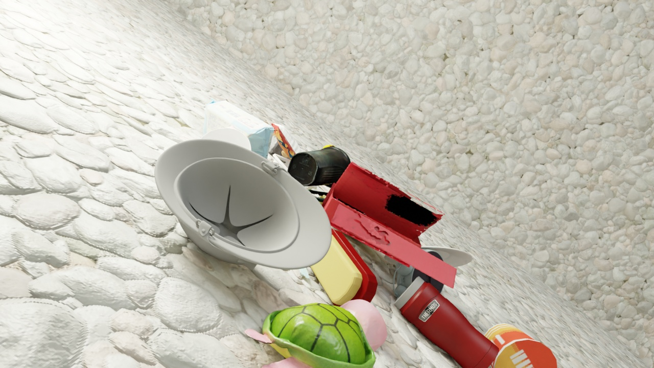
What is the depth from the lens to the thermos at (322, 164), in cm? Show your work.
Edge pixels: (288, 172), (349, 158)
Physical span across the view ≈ 14.2 cm
Apparent span = √((349 - 288)² + (172 - 158)²) = 63 px
Focal length ≈ 470 px
Depth = focal length · physical span / apparent span = 470 · 14.2 / 63 = 105.9 cm
